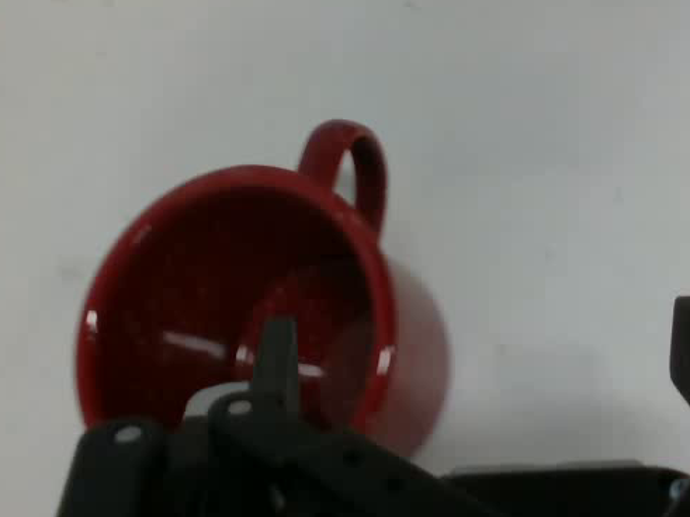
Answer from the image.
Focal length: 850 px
Looking through the camera, the spot at pixel column 141, row 336 is about 27 centimeters away.
From the lens, the spot at pixel column 267, row 232 is about 28 centimeters away.
In this image, the depth of the spot at pixel column 590, row 205 is roughly 29 centimeters.
When the spot at pixel column 76, row 68 and the spot at pixel column 537, row 38 are compared by camera distance, the farther is the spot at pixel column 76, row 68.
The camera sees the spot at pixel column 571, row 410 at a depth of 28 centimeters.
Straight-line distance, the spot at pixel column 590, row 205 to the spot at pixel column 267, row 232: 11 centimeters.
Measured point to point, the spot at pixel column 406, row 514 and the spot at pixel column 76, row 68 are 32 centimeters apart.
